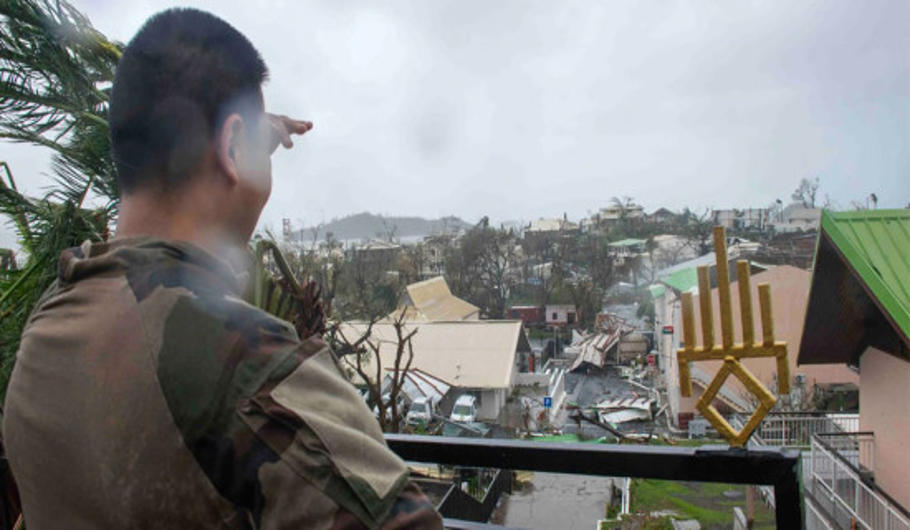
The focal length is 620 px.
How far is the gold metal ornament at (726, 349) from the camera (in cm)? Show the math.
Edges: (716, 225), (741, 448)
True size ≈ 27.4 cm
Apparent size = √((741 − 716)² + (448 − 225)²) = 224 px
Depth = focal length × true size ÷ apparent size = 620 × 27.4 ÷ 224 = 75.8 cm
